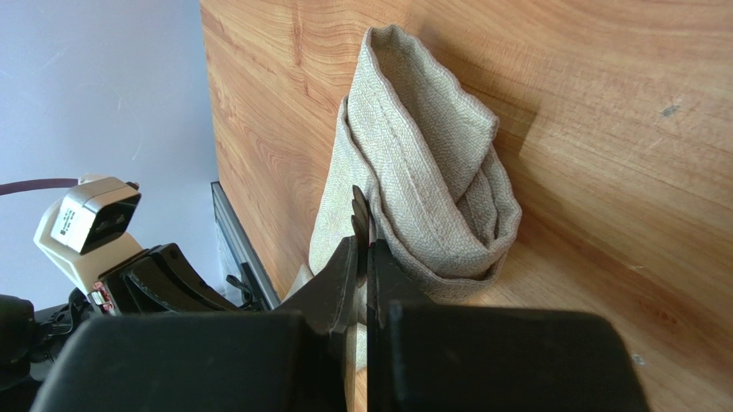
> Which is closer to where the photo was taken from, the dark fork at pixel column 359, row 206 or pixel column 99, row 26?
The dark fork at pixel column 359, row 206.
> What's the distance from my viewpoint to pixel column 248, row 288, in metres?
It's roughly 0.530 m from the lens.
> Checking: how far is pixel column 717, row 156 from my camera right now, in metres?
I'd say 0.076 m.
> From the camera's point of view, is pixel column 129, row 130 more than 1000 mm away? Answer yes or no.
no
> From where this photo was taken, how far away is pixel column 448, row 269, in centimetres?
The camera is 11.3 cm from pixel column 448, row 269.
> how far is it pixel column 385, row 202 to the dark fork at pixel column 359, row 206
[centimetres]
About 1.1 cm, straight-line.
